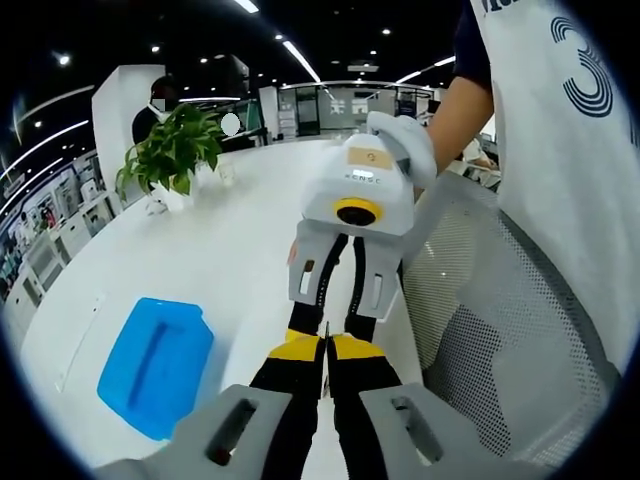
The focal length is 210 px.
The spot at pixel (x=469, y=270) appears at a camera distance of 21.1 cm.
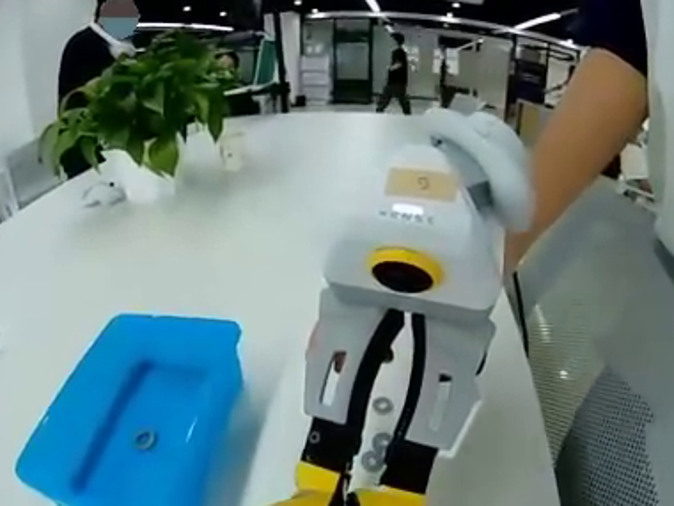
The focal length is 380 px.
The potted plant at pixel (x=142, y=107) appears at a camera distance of 54.5 cm.
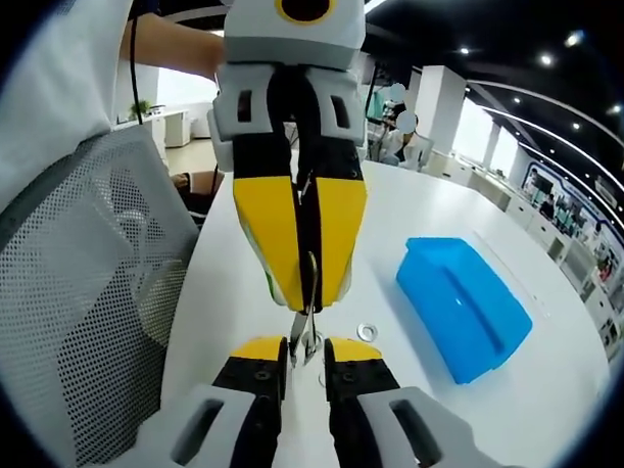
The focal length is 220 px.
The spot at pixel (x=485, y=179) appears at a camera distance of 232.2 cm.
